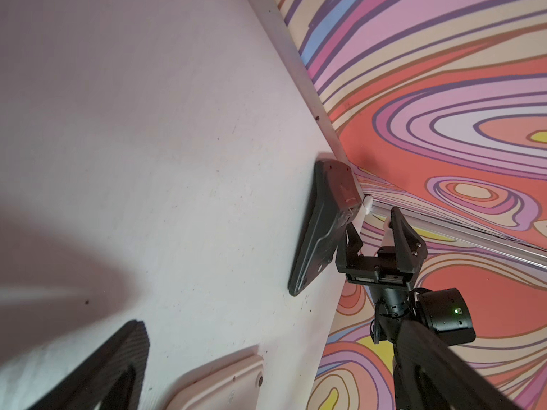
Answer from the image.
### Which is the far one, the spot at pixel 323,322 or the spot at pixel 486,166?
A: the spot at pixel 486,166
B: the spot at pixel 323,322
B: the spot at pixel 323,322

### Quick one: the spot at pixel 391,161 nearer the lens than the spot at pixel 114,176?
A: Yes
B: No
B: No

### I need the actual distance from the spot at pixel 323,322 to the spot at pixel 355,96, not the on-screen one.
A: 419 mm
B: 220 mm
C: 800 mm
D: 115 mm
A: 419 mm

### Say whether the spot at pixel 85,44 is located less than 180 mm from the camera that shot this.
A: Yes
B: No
A: Yes

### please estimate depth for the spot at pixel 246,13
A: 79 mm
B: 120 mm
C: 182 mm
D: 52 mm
B: 120 mm

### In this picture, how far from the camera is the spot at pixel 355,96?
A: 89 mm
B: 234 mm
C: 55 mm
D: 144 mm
B: 234 mm

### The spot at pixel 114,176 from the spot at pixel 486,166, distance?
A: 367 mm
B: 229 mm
A: 367 mm

